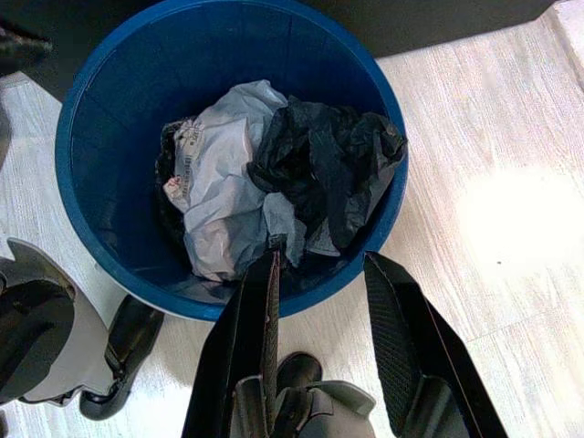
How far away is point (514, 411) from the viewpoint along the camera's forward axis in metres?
0.568

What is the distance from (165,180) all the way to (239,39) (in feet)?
0.591

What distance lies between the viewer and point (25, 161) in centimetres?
59.7

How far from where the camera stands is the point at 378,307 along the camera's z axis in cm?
9.7

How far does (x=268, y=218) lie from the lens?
1.367 feet

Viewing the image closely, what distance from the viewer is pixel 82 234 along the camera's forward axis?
0.295 meters

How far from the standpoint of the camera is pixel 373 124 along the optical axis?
0.989 feet

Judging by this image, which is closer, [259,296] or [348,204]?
[259,296]

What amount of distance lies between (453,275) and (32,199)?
690 millimetres

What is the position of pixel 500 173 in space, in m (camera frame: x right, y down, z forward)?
(0.361, -0.072, 0.634)

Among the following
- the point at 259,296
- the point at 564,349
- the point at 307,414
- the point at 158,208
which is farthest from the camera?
the point at 564,349

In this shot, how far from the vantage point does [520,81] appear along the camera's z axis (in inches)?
26.10

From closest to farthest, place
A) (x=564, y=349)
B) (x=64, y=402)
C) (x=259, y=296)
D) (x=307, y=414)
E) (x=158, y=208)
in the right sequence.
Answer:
(x=259, y=296), (x=307, y=414), (x=64, y=402), (x=158, y=208), (x=564, y=349)

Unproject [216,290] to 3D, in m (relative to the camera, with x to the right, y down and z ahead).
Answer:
(-0.073, 0.073, 0.361)

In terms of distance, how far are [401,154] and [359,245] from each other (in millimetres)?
80

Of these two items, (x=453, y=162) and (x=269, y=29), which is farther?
(x=453, y=162)

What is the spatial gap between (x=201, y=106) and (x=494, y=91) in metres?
0.517

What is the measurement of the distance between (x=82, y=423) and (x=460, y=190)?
2.278ft

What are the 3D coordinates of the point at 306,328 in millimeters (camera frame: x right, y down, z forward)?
(23, 177, 575)

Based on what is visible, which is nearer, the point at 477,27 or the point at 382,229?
the point at 382,229

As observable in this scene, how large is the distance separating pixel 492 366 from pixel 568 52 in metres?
0.581

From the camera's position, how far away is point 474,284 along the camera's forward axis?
601 mm

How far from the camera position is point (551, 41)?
0.679m
